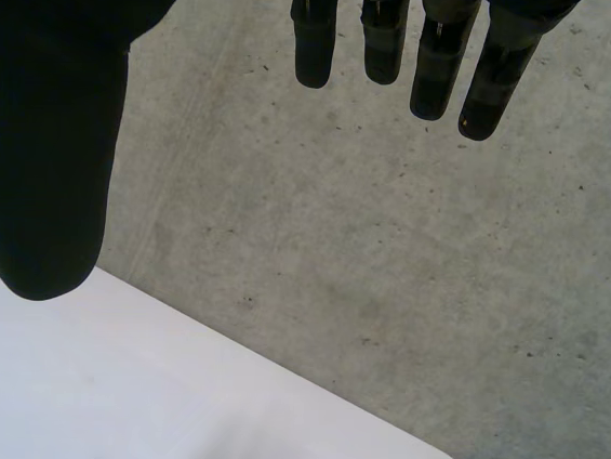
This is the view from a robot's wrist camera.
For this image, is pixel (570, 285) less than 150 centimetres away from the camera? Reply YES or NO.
YES
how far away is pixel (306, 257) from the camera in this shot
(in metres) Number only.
0.691
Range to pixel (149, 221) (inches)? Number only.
28.3
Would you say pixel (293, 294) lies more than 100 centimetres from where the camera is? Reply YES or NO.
NO
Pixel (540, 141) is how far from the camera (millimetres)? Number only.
625
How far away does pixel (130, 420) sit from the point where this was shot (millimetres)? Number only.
449
